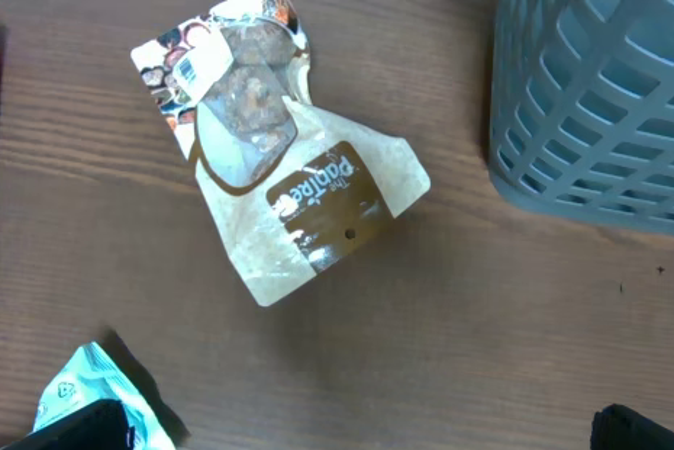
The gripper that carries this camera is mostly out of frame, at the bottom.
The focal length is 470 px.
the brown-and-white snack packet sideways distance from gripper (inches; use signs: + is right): -1.4
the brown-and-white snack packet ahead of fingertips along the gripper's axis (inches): 9.3
